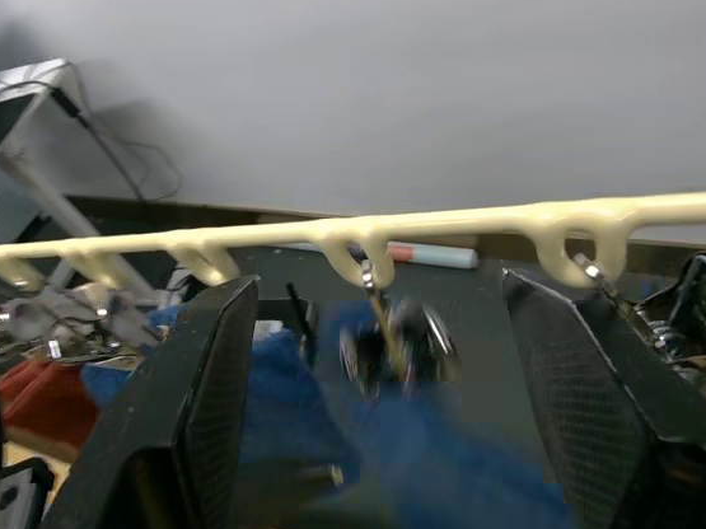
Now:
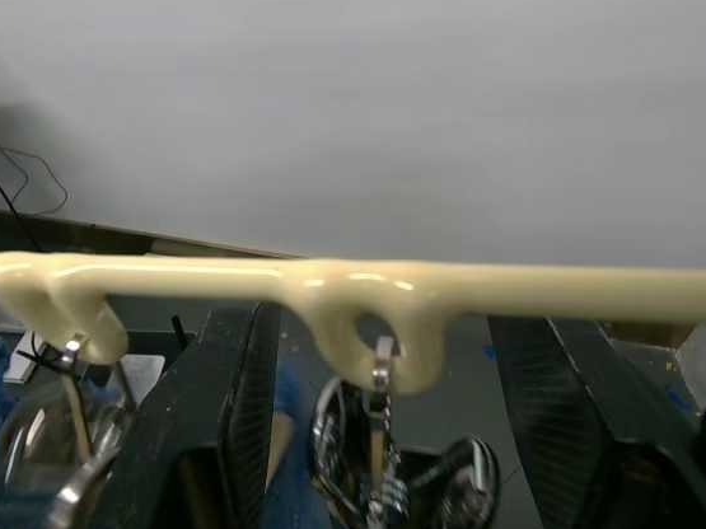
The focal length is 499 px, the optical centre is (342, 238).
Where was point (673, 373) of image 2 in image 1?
out of view
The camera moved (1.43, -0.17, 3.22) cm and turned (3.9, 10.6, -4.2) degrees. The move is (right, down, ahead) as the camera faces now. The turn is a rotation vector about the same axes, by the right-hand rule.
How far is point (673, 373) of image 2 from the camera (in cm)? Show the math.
In image 1: out of view, so can't triangulate
Depth ≈ 95.2 cm
